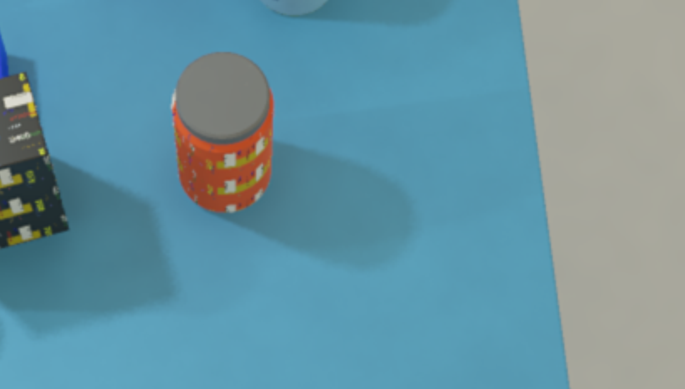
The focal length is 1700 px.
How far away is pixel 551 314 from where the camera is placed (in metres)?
1.269

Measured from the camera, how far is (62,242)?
126.8cm

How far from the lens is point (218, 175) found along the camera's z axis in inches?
47.42

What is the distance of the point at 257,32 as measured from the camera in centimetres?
133.8

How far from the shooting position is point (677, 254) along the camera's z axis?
2243mm

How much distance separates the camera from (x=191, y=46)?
4.365 feet

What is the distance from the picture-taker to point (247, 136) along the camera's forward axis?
1.158 metres

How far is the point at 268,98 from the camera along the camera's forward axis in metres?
1.160

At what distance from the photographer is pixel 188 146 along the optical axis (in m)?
1.178
